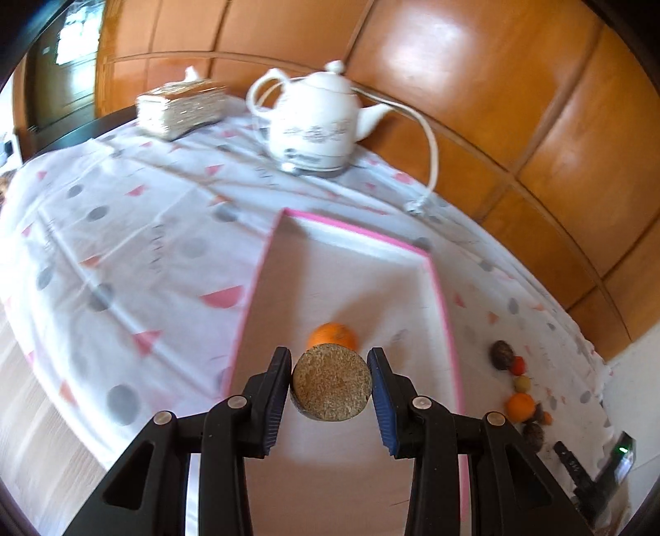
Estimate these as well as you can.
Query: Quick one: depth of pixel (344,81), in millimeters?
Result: 298 mm
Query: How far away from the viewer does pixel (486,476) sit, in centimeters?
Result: 4.4 cm
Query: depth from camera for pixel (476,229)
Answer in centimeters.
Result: 44.5 cm
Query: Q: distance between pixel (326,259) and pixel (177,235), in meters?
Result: 0.166 m
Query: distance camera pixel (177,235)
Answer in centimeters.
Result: 23.5 cm
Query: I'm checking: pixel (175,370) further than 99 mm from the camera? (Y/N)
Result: Y
